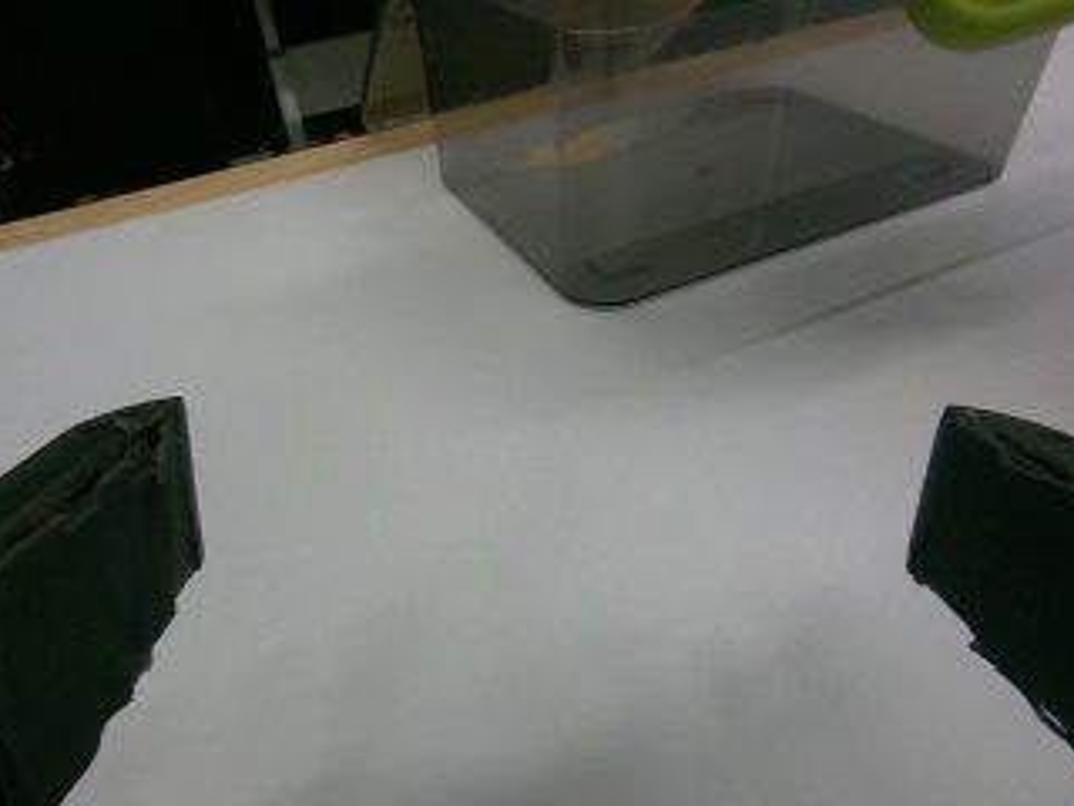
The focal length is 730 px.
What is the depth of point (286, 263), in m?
0.330
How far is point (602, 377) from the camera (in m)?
0.247
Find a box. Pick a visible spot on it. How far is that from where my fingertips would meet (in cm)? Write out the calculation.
Where the fingertips would meet: pixel (548, 452), depth ~ 11.4 cm
Box: pixel (676, 136), depth ~ 24.1 cm
Ahead = object depth - fingertip depth = 24.1 - 11.4 = 12.7 cm
Right of the fingertips ~ 5.3 cm
Down from the fingertips ~ -9.6 cm
Total distance = sqrt(ahead**2 + right**2 + down**2) = sqrt(12.7**2 + 5.3**2 + (-9.6)**2) = 16.8 cm
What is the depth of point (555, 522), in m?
0.201
